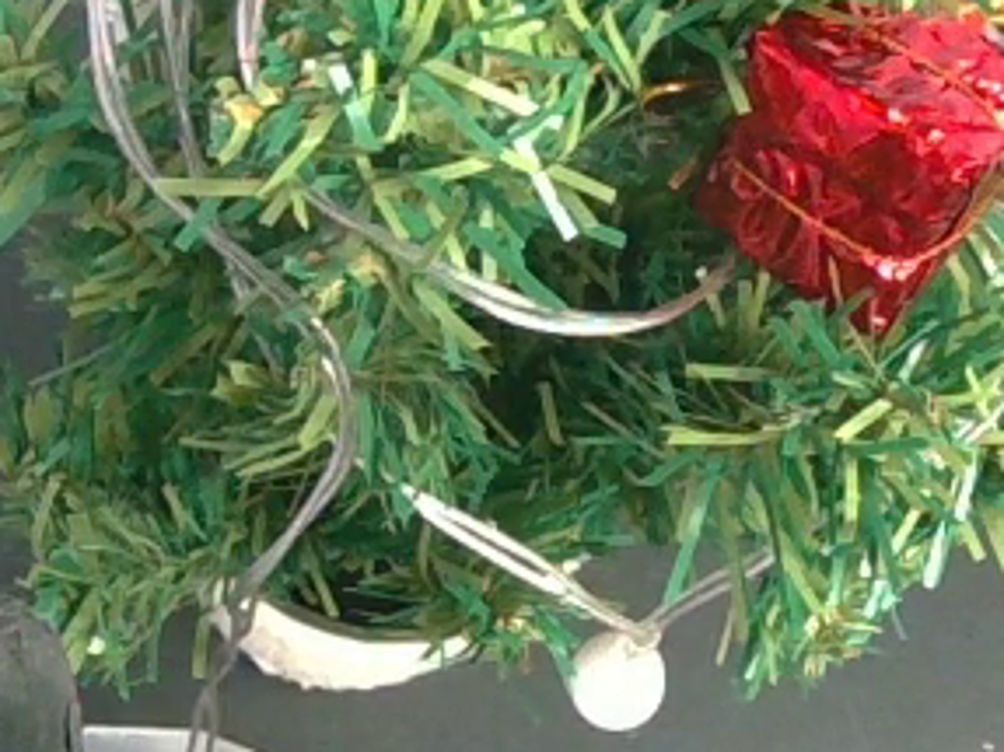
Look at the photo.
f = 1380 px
**Question:** is the red foil gift ornament seen at <890, 120> more than 50mm across
**Answer:** No.

**Question:** Which horizontal direction must the red foil gift ornament seen at <890, 120> itself travel to be centred in the picture?
**Answer:** Left.

